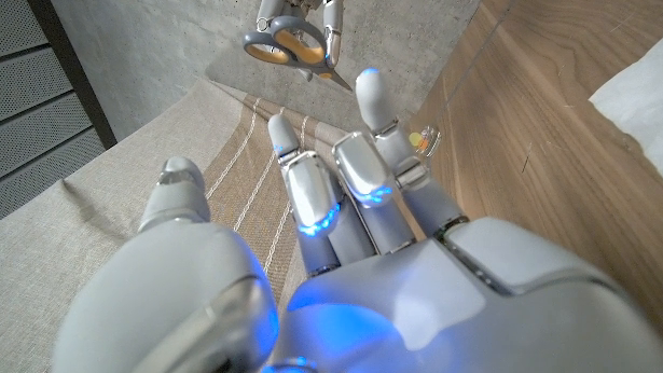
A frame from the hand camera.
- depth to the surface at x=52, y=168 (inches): 46.9
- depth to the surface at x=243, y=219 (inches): 25.5
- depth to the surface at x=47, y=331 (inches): 15.7
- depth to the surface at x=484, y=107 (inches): 17.4
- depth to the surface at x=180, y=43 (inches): 38.4
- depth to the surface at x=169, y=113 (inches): 32.5
